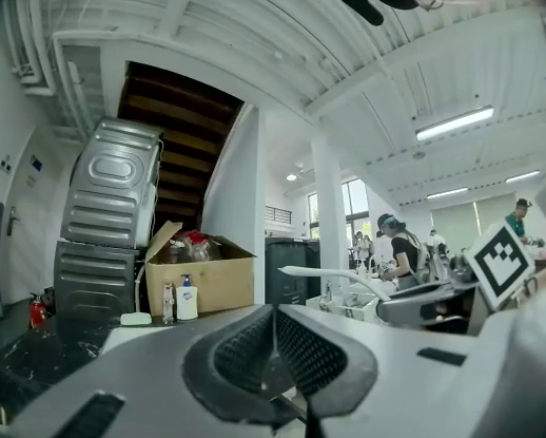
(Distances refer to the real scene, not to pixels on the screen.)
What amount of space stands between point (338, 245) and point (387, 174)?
2874mm

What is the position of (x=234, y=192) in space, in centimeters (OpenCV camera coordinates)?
(-40.9, -28.2, 165.4)

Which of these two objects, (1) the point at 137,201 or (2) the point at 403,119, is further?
(2) the point at 403,119

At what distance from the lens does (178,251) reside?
930 millimetres

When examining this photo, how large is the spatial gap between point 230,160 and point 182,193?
2.872 ft

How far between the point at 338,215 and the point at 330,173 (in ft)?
1.63

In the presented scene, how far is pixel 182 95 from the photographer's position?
1.27 metres

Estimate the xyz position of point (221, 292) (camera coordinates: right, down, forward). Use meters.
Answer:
(-0.265, 0.382, 0.754)

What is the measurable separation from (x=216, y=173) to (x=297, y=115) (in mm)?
1429

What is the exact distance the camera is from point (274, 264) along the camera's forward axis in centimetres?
140.0

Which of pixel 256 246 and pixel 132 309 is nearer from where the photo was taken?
pixel 132 309

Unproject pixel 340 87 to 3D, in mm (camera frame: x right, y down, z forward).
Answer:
(717, -1398, 1335)

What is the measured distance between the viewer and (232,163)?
184.3 centimetres

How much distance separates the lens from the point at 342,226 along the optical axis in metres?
1.62

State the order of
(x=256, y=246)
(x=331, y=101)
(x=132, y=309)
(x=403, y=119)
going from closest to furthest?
(x=132, y=309) < (x=256, y=246) < (x=331, y=101) < (x=403, y=119)

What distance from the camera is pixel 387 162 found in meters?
2.60

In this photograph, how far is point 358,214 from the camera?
241.94 inches

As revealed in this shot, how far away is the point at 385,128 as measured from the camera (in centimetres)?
190.3

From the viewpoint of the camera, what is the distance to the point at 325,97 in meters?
1.50

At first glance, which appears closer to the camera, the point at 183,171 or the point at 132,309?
the point at 132,309

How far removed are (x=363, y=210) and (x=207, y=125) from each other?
633.6cm

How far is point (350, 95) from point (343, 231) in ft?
4.78

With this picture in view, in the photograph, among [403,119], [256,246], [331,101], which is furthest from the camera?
[403,119]
